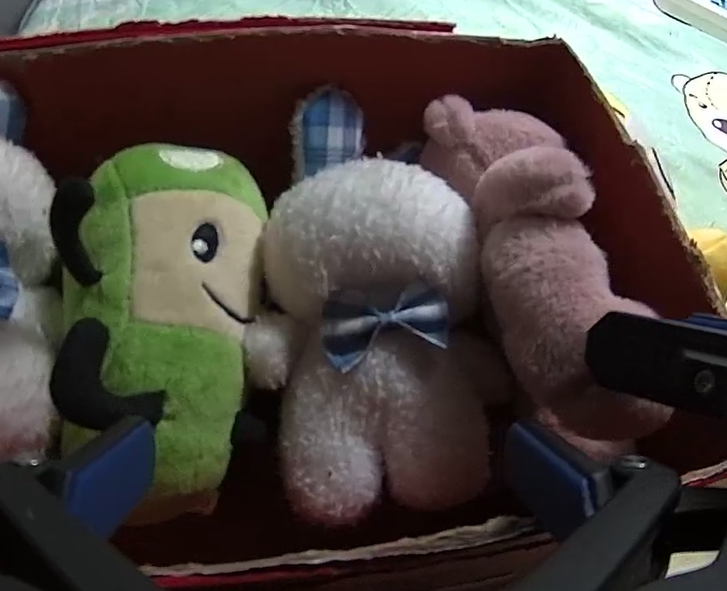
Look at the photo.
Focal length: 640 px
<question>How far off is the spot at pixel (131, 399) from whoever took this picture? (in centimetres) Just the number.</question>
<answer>16.8</answer>
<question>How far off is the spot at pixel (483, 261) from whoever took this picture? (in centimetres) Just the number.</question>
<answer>19.8</answer>
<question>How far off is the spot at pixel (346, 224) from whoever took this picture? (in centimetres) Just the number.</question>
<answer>19.9</answer>
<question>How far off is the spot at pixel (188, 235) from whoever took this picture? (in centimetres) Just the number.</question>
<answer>19.5</answer>
